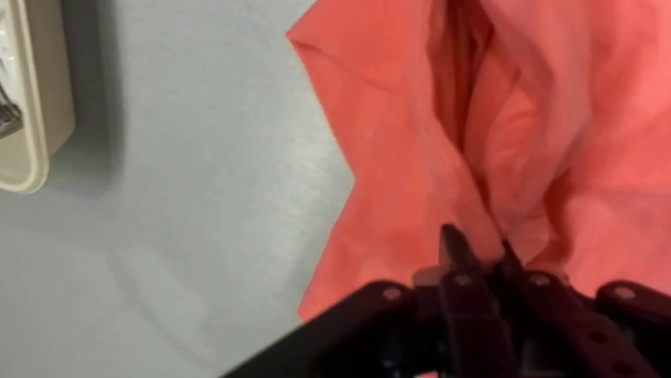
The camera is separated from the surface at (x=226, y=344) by 0.361 metres.
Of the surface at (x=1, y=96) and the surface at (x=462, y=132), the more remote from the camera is the surface at (x=1, y=96).
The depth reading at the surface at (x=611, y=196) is 0.190 metres.
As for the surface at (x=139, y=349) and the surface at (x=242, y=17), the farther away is the surface at (x=139, y=349).
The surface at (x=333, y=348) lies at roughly 0.101 metres from the camera.
